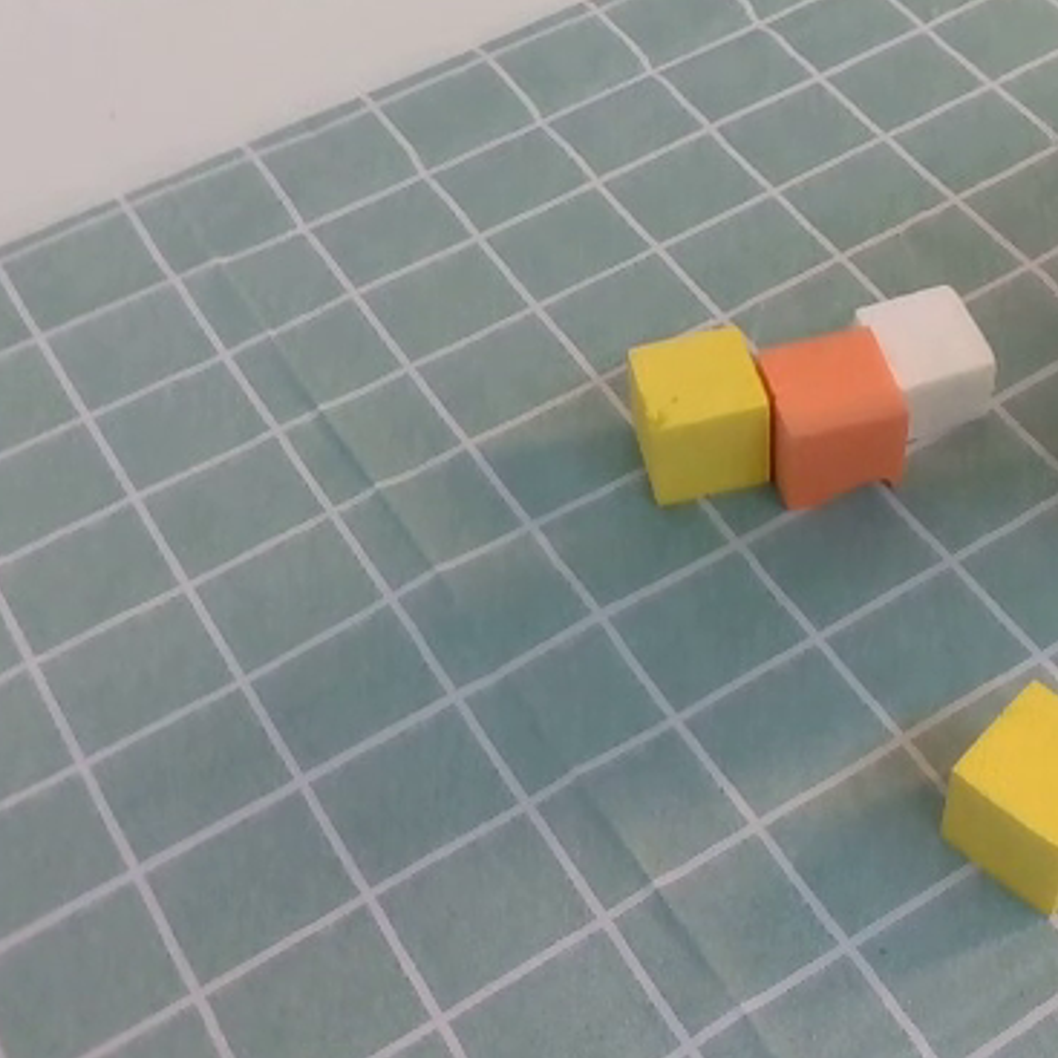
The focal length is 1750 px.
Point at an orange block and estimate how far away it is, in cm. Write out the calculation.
Location: (837, 402)
Opposite edges: (817, 339), (852, 488)
Size in pixels = sqrt((852 - 817)^2 + (488 - 339)^2) = 153 px
Actual size ≈ 4.5 cm
Distance = focal length * actual size / size in pixels = 1750 * 4.5 / 153 = 51.5 cm
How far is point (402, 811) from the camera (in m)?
0.470
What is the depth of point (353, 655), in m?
0.501
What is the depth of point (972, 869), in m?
0.451
